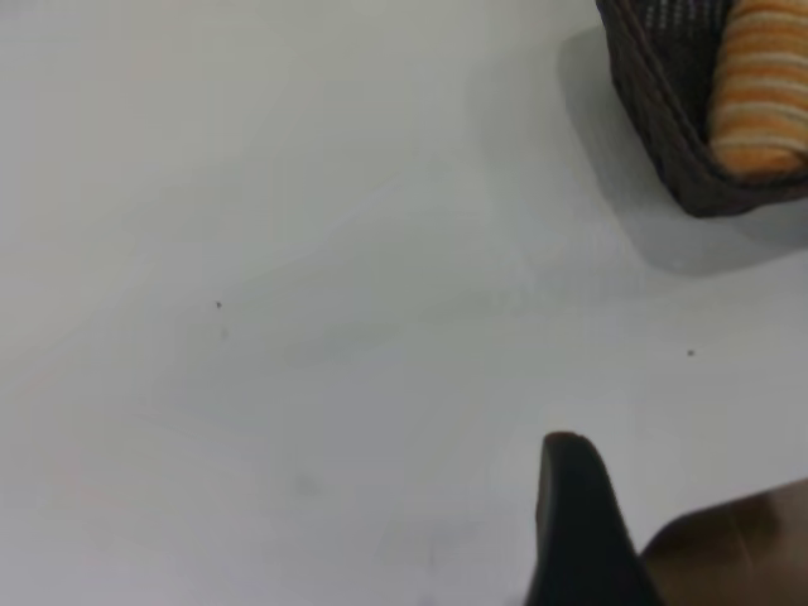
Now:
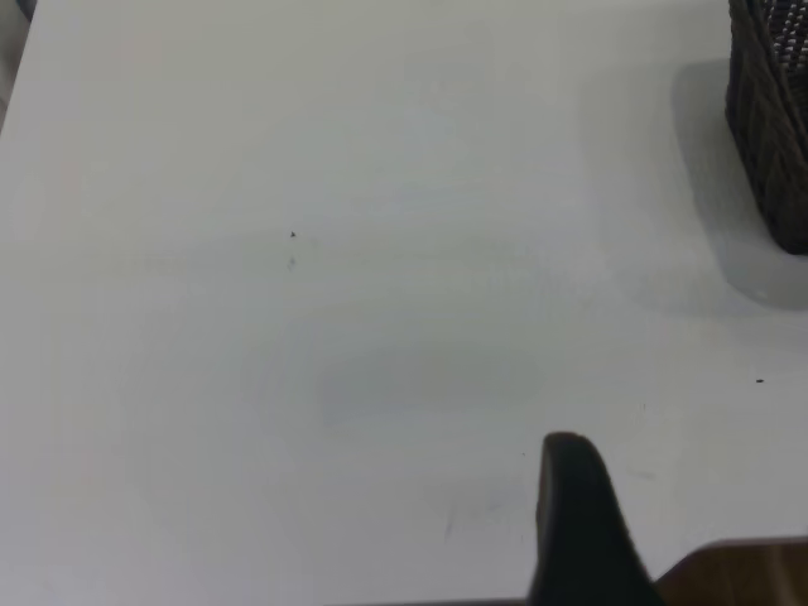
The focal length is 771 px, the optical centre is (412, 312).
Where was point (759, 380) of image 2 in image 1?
[690, 352]
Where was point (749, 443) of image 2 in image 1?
[691, 415]
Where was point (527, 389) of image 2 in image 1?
[478, 410]
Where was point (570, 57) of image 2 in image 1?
[451, 54]
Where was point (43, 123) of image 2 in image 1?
out of view
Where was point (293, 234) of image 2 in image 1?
[218, 304]
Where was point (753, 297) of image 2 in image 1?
[670, 269]
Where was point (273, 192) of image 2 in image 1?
[190, 263]
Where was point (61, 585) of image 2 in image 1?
out of view
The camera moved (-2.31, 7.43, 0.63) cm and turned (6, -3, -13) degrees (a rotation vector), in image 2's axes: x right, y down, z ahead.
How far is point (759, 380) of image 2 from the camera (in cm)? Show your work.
Match in image 1: (690, 352)
Lens distortion: small
Without the rotation = (690, 352) rotated by (-6, 3, 13) degrees = (715, 503)
Disparity in y = 503 - 380 = 123 px
Pixels from centre = 503 - 312 = 191 px
Depth = (focal length × move down - pixels from centre × move ahead) / disparity = (771 × 7.43 - 191 × 0.63) / 123 = (5728.53 - 120.33) / 123 = 5608.2 / 123 = 45.6 cm
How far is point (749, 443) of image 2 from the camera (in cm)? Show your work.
Match in image 1: (691, 415)
Lens distortion: small
Without the rotation = (691, 415) rotated by (-6, 3, 13) degrees = (703, 569)
Disparity in y = 569 - 443 = 126 px
Pixels from centre = 569 - 312 = 257 px
Depth = (focal length × move down - pixels from centre × move ahead) / disparity = (771 × 7.43 - 257 × 0.63) / 126 = (5728.53 - 161.91) / 126 = 5566.62 / 126 = 44.2 cm
